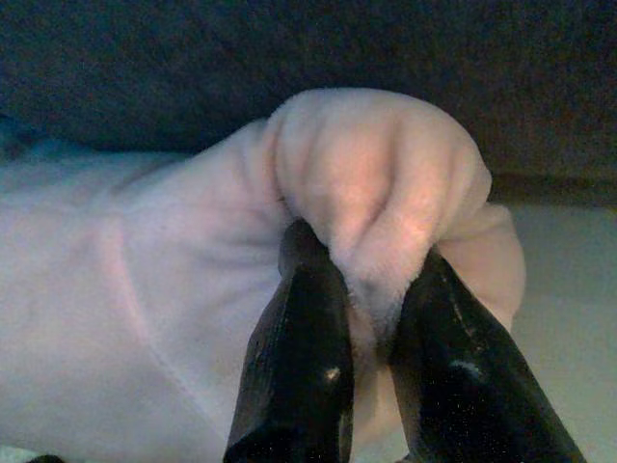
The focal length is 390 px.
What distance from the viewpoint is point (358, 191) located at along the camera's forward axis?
0.075m

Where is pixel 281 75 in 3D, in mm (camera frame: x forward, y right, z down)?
(95, -6, -38)

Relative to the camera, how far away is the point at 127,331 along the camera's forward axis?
4.14 inches

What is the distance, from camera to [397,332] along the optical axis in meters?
0.069

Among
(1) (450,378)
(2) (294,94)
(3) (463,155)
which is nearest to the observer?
(1) (450,378)

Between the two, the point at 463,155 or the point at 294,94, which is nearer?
the point at 463,155

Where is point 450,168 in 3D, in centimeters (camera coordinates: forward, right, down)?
(7.6, 2.8, -1.2)

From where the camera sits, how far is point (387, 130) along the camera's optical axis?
0.080 m

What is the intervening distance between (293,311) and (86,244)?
80 mm

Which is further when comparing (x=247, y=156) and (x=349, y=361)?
(x=247, y=156)

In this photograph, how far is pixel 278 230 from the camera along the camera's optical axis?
10.3 cm

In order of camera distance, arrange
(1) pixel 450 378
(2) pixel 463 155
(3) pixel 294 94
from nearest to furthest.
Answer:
(1) pixel 450 378, (2) pixel 463 155, (3) pixel 294 94

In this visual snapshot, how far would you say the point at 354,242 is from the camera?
0.239ft

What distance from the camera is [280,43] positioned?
3.33 inches

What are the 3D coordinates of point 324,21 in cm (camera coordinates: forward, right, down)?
(7.8, 0.3, -4.2)

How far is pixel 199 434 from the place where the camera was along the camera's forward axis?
105 millimetres

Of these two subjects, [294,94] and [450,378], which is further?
[294,94]

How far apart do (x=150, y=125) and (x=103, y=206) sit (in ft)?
0.102

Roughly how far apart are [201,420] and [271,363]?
0.191 ft

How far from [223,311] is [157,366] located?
2.3 centimetres

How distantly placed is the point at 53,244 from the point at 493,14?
0.129 meters

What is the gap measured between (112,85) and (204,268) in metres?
0.058

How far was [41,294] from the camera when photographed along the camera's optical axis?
4.46 inches
